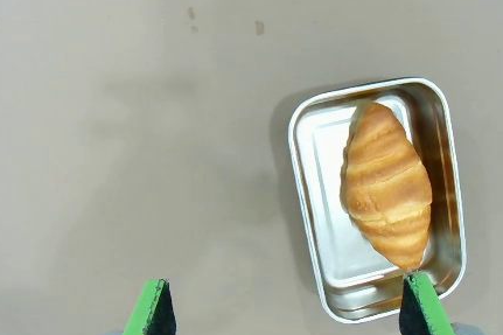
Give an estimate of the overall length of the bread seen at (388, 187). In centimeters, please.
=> roughly 11.7 centimeters
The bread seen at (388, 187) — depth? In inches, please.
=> roughly 12.6 inches
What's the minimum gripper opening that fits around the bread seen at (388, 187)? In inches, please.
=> roughly 2.8 inches
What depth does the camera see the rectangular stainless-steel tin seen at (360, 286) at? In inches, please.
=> roughly 14.8 inches
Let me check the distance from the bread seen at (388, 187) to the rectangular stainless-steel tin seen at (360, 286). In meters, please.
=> roughly 0.111 meters
